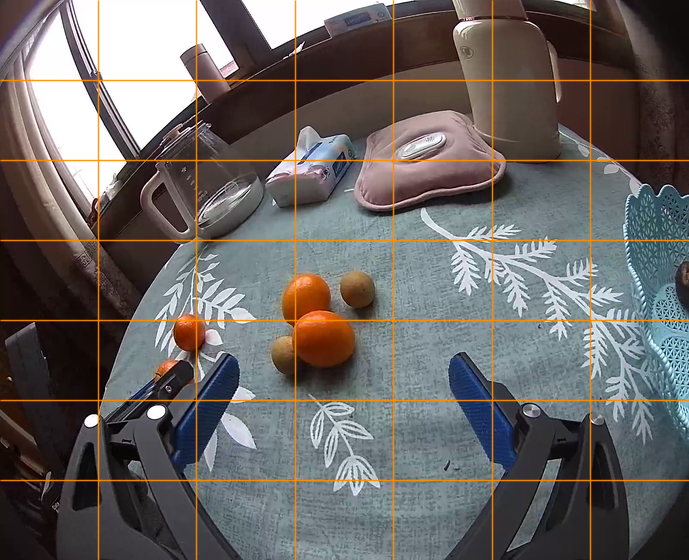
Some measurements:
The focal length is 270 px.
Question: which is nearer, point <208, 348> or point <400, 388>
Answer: point <400, 388>

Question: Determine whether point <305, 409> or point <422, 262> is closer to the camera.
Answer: point <305, 409>

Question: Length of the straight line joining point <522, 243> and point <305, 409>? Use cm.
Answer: 21 centimeters

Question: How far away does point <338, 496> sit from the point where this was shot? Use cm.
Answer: 12 centimeters

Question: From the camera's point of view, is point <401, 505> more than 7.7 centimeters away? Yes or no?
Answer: yes

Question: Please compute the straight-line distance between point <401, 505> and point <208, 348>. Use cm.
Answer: 23 centimeters

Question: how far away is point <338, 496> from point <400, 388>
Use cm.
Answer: 8 centimeters

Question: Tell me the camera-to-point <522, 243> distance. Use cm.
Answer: 17 centimeters

